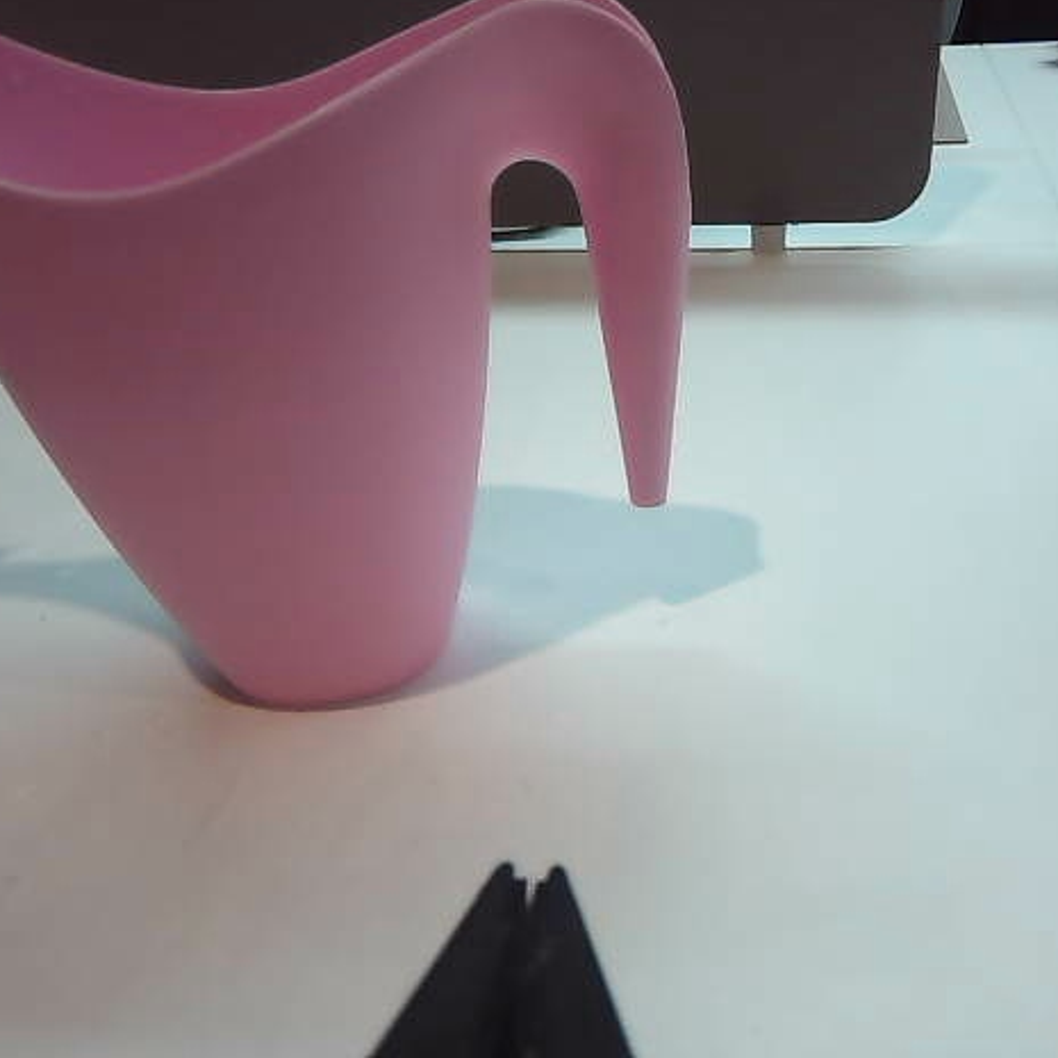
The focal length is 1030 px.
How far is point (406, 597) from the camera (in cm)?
33.6
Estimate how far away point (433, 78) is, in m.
0.244
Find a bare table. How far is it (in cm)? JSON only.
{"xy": [984, 720], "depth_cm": 33.2}
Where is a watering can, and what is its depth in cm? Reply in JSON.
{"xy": [280, 353], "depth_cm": 26.2}
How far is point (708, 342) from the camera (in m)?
0.597
